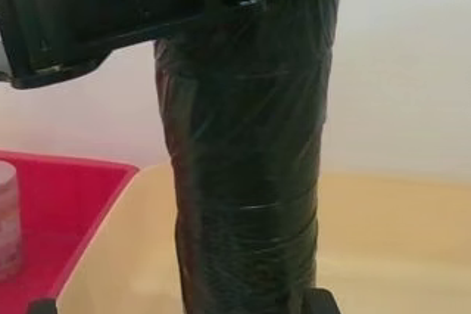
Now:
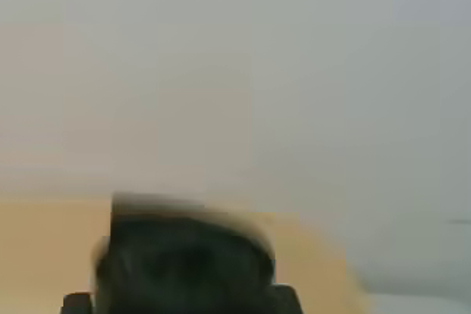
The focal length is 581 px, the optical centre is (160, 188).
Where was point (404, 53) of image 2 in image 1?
out of view
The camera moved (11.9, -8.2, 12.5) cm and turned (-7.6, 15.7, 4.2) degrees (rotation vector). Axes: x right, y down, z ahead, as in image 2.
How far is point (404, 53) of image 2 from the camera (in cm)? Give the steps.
Same point in image 1: out of view, so can't triangulate
Depth ≈ 34.0 cm
